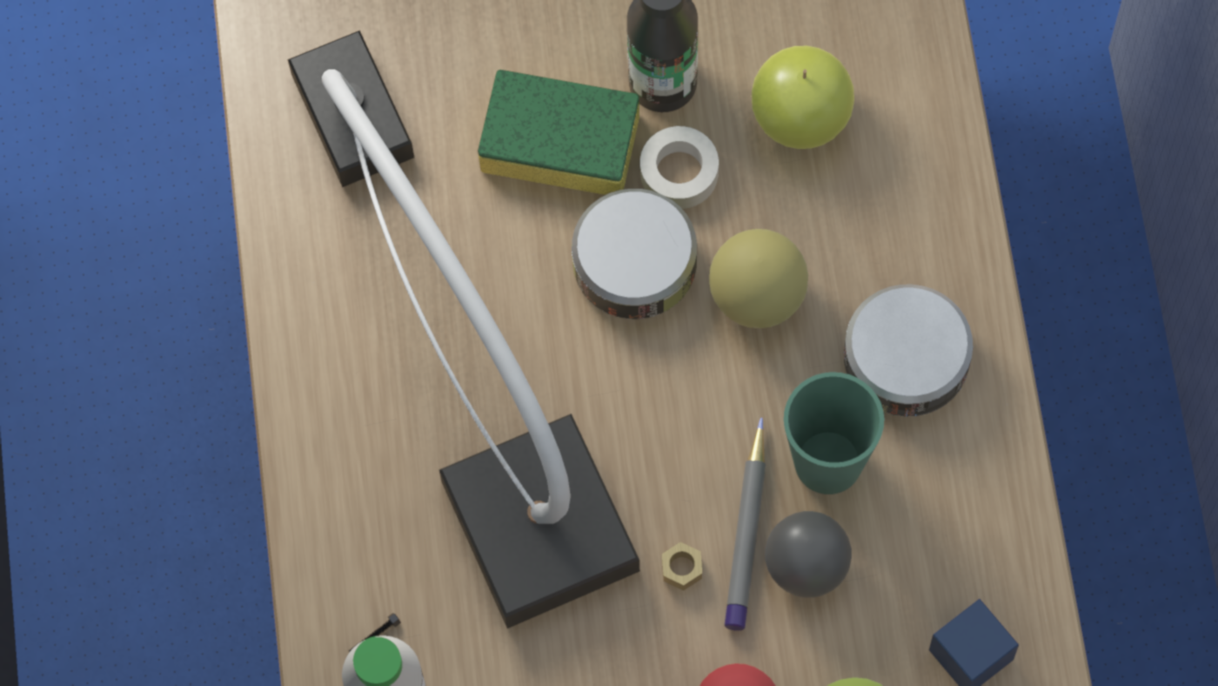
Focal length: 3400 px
- Is the roll of tape at column 680, row 144 more than 0.1 m wide, edge to edge? Yes or no?
- No.
- Width of the can at column 634, row 253 please.
- Roughly 0.08 m.
